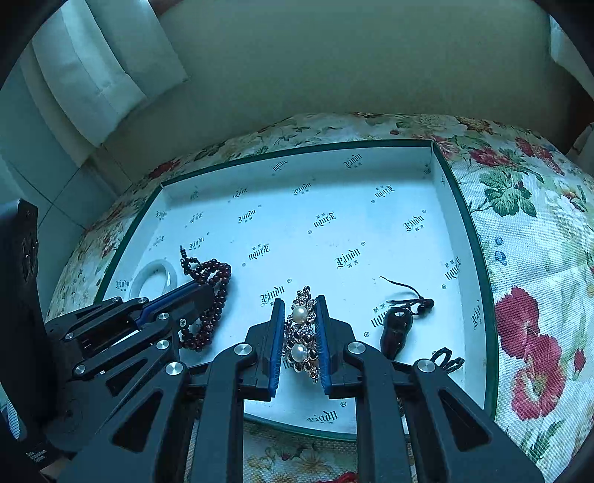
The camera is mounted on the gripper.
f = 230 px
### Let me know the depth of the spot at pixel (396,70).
Around 285 mm.

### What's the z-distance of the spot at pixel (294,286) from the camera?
Around 157 mm.

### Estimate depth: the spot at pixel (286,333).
Around 109 mm.

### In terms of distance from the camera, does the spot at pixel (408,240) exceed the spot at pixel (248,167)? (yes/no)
No.

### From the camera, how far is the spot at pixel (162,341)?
Around 81 mm.

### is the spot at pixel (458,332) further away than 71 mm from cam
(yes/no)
Yes.

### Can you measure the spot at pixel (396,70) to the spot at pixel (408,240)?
Around 352 mm.

